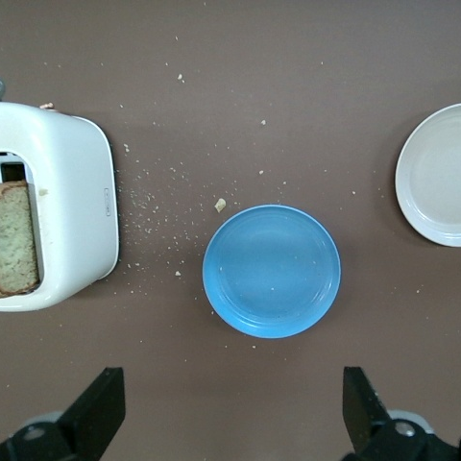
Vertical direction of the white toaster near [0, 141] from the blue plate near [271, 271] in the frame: up
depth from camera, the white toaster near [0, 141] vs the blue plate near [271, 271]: closer
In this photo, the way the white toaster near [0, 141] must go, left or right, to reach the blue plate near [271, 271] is right.
